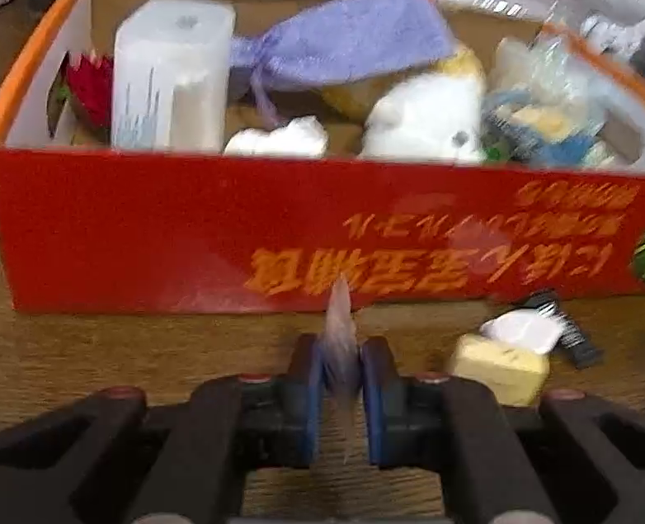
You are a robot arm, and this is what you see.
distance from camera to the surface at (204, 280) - 21.3 cm.
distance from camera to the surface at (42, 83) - 23.1 cm.
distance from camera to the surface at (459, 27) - 40.9 cm.
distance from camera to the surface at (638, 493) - 6.4 cm.
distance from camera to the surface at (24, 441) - 8.2 cm.
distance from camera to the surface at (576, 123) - 33.7 cm.
